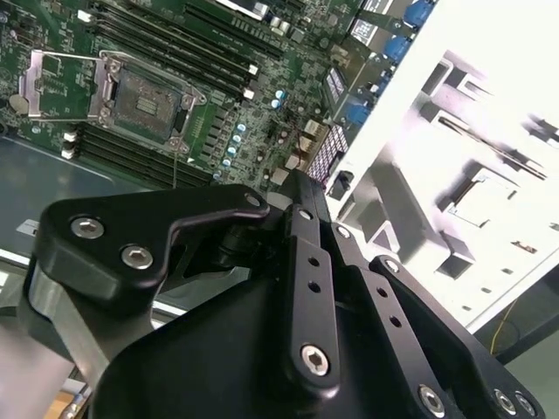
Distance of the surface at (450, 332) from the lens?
About 96 mm.

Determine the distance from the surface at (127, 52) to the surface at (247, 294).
About 305 mm.

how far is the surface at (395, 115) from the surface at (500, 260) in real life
About 369 mm.

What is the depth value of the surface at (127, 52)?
About 310 mm.

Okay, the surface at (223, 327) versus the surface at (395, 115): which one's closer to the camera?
The surface at (223, 327).

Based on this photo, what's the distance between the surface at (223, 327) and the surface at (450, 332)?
About 65 mm.

